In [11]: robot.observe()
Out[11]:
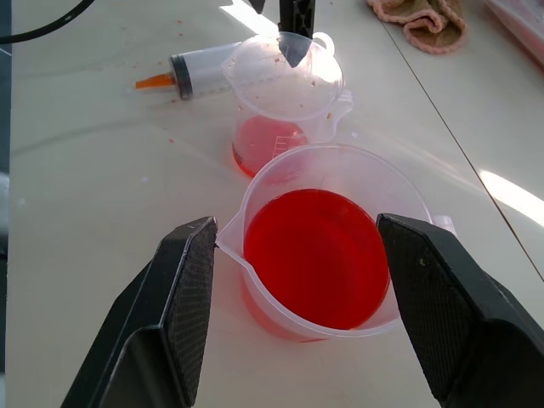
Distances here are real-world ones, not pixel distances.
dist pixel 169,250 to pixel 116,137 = 236 millimetres
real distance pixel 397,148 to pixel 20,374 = 330 millimetres
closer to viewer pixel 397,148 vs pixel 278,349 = pixel 278,349
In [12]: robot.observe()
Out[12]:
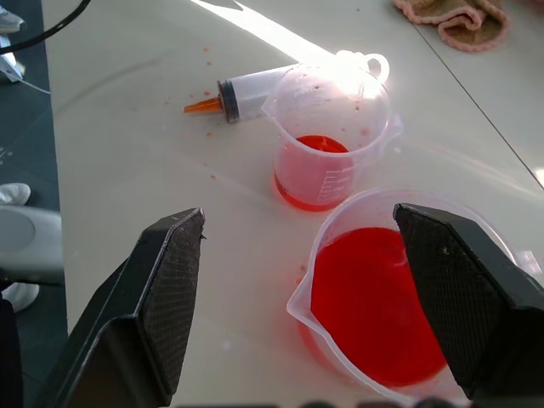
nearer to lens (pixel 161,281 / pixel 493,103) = pixel 161,281
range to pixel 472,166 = 295 millimetres
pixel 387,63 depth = 348 millimetres
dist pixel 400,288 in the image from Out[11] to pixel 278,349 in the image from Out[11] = 147 millimetres
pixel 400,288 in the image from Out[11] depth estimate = 86 millimetres
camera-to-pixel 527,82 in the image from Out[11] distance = 380 millimetres
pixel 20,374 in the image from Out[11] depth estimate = 197 millimetres
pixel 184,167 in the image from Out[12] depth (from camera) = 280 millimetres
